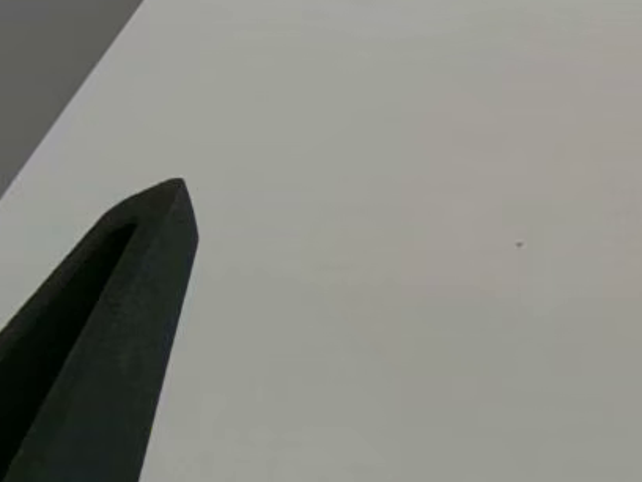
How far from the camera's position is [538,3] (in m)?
0.628

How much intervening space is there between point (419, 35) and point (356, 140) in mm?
114

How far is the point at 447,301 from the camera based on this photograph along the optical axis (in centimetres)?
42.4

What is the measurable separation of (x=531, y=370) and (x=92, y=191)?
0.225 meters

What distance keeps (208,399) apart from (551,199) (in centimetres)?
18.8

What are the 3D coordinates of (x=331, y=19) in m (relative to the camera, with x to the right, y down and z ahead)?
(0.009, -0.132, 0.620)

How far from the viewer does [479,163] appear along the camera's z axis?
49.9cm

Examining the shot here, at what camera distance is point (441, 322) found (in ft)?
1.358

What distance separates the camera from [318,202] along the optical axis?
0.481 metres

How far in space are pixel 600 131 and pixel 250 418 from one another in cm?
24.7

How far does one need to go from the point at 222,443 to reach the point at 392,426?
0.199ft

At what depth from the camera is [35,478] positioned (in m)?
0.082

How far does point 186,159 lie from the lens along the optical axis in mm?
513

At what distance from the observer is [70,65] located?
862 millimetres

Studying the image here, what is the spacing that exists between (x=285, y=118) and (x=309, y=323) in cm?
15.3

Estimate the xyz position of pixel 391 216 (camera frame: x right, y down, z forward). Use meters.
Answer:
(0.034, -0.011, 0.469)

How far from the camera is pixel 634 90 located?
54.4cm

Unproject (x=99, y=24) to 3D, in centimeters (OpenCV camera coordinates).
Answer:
(-16.4, -16.6, 82.9)
